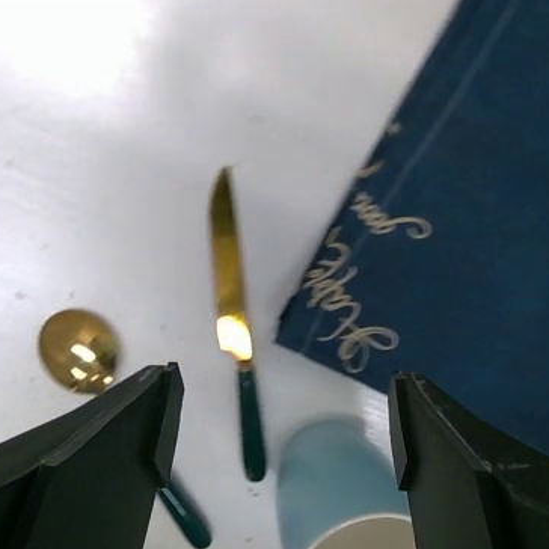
I need to move sideways to line up with the spoon seen at (x=79, y=341), and the move is 12.0 cm to the left.
Measured from the fingertips, the knife seen at (x=230, y=276) is 19.0 cm away.
Moving straight along its axis, the tool tip reaches the level of the spoon seen at (x=79, y=341) after 11.4 cm.
